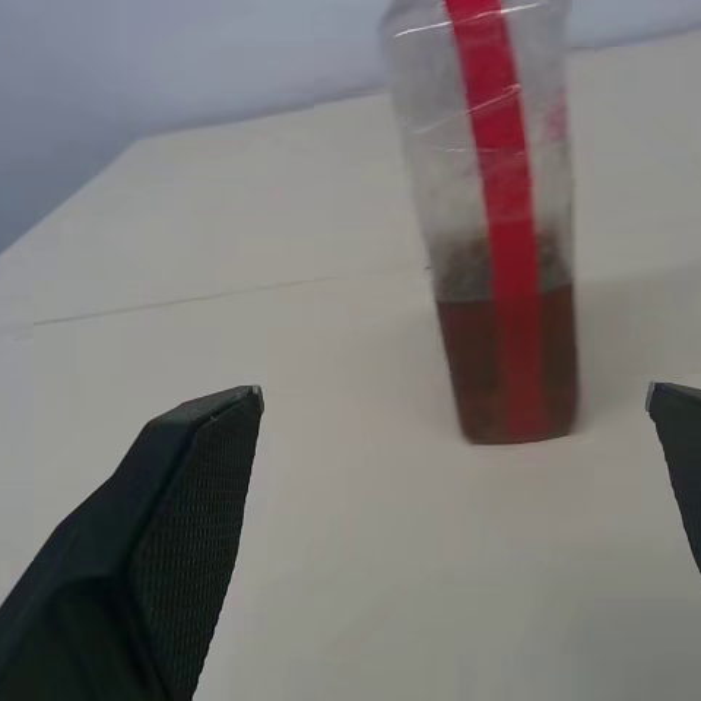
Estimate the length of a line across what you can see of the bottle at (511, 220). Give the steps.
True span ~ 4.2 cm
Edge pixels: (421, 222), (571, 219)
Span in pixels = sqrt((571 - 421)**2 + (222 - 219)**2) = 150 px
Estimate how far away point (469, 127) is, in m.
0.14
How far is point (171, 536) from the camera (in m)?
0.07
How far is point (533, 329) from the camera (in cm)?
17.1
